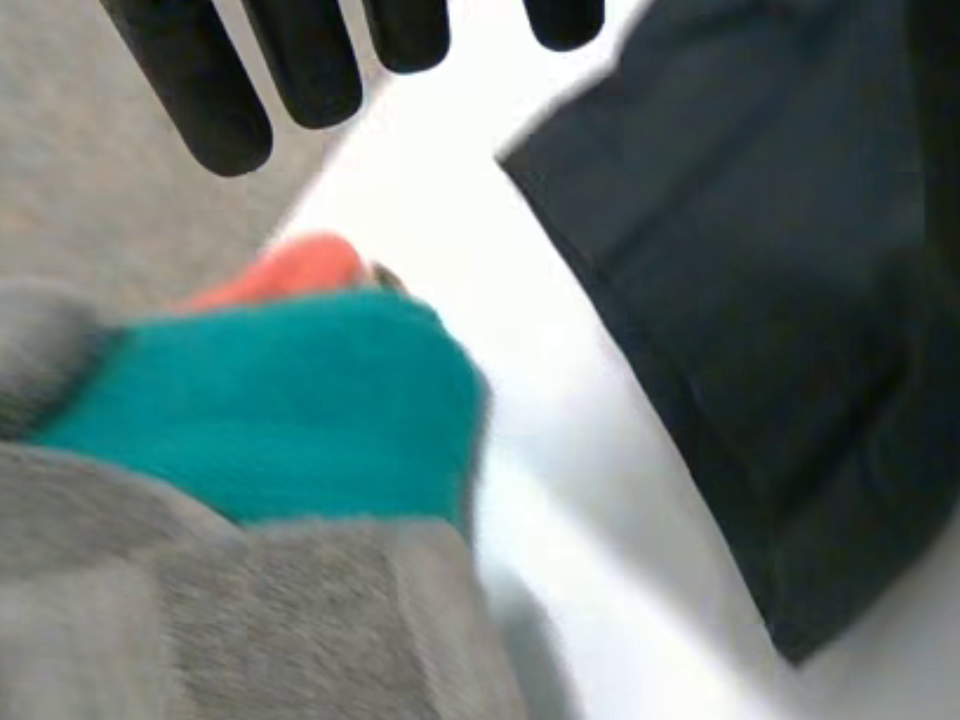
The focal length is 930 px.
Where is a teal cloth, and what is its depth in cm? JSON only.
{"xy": [309, 403], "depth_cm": 27.9}
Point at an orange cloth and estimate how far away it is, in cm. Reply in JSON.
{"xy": [321, 262], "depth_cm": 41.4}
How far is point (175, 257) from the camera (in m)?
0.63
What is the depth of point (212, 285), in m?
0.64
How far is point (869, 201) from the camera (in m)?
0.25
